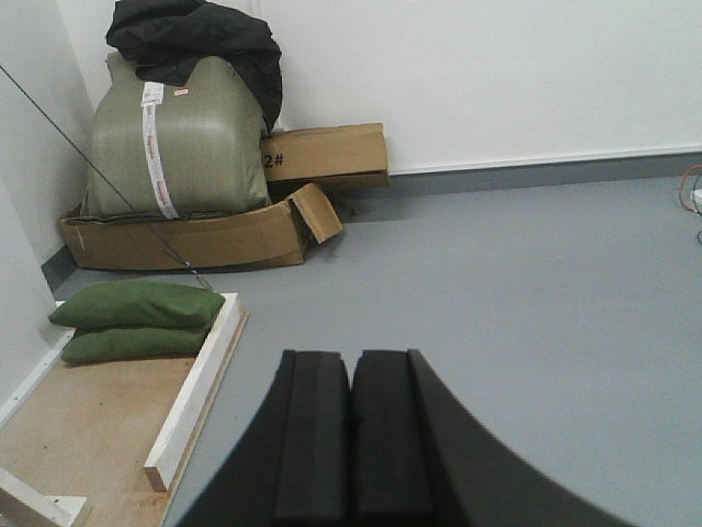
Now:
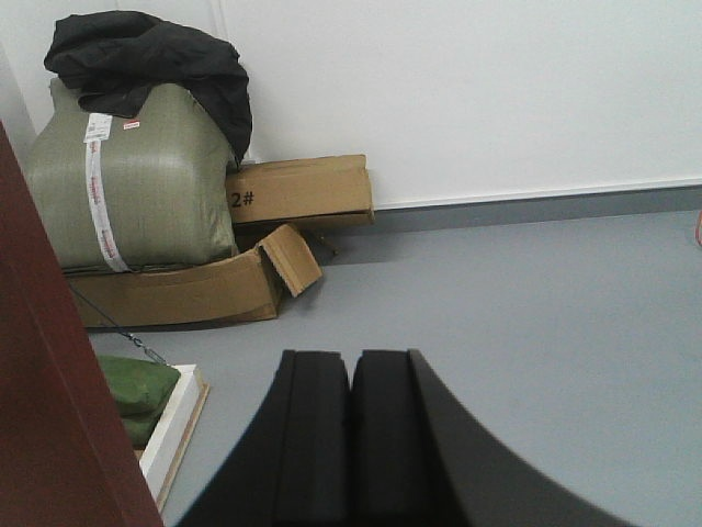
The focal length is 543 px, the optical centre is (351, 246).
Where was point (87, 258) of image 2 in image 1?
[144, 205]
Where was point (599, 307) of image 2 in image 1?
[585, 254]
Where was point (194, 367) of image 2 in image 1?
[236, 295]
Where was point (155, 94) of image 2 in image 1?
[200, 66]
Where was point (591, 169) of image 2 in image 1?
[586, 138]
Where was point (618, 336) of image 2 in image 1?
[599, 276]
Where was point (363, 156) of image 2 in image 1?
[380, 124]
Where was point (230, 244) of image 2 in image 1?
[265, 196]
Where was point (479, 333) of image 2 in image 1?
[479, 274]
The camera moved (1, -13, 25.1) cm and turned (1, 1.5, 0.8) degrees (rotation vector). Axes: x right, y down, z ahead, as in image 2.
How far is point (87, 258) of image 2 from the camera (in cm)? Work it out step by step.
In image 1: (144, 205)
Lens distortion: small
Without the rotation = (144, 205) rotated by (-1, -1.5, -0.8) degrees = (127, 217)
Disparity in y = 217 - 258 = -41 px
Pixels from centre = 217 - 246 = -29 px
Depth = (focal length * move down - pixels from centre * move ahead) / disparity = (543 * (-13) - (-29) * 25.1) / (-41) = (-7059 - (-727.9)) / (-41) = -6331.1 / (-41) = 154.4 cm
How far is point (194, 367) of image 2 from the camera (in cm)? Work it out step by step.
In image 1: (236, 295)
Lens distortion: small
Without the rotation = (236, 295) rotated by (-1, -1.5, -0.8) degrees = (222, 307)
Disparity in y = 307 - 367 = -60 px
Pixels from centre = 307 - 246 = 61 px
Depth = (focal length * move down - pixels from centre * move ahead) / disparity = (543 * (-13) - 61 * 25.1) / (-60) = (-7059 - 1531.1) / (-60) = -8590.1 / (-60) = 143.2 cm
